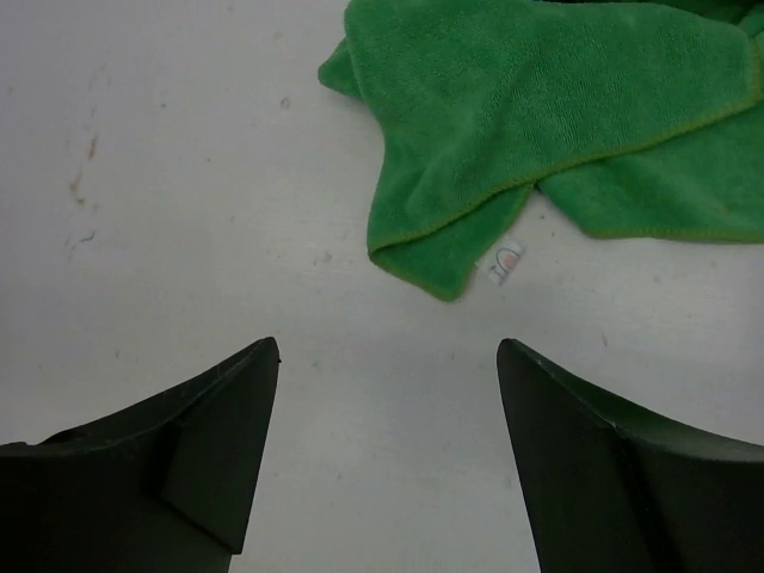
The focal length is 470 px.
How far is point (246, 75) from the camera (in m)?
0.312
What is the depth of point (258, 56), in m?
0.310
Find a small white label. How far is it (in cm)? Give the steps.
Location: (499, 262)
Edge pixels: (488, 275), (515, 241)
Size in pixels = sqrt((515 - 488)^2 + (275 - 241)^2) = 43 px
Actual size: about 2.4 cm
Distance from the camera = focal length * actual size / size in pixels = 470 * 2.4 / 43 = 26.2 cm
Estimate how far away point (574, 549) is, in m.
0.085
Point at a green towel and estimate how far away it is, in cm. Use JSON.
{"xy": [618, 106], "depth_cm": 22.3}
